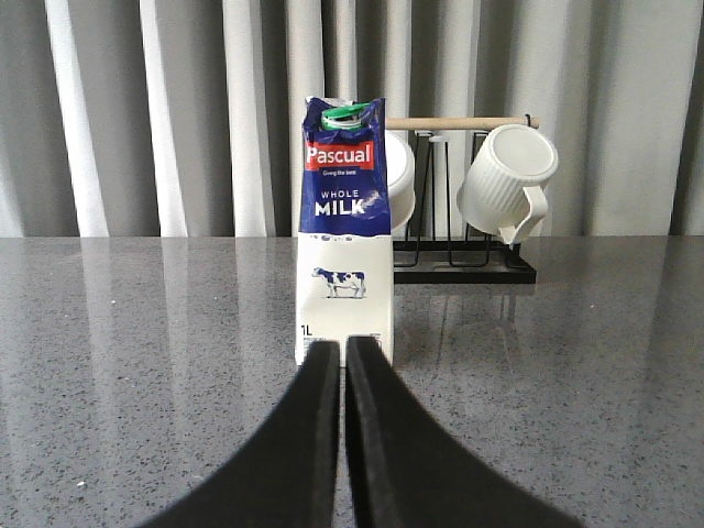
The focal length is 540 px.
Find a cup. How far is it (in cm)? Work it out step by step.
Position in the image: (502, 202)
Edge pixels: (487, 232), (537, 132)
Size in pixels = √((537 − 487)² + (232 − 132)²) = 112 px
True size ≈ 11.7 cm
Distance = focal length × true size ÷ size in pixels = 540 × 11.7 ÷ 112 = 56.4 cm
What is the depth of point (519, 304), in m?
0.542
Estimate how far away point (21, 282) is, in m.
0.616
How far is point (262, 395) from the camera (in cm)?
38.2
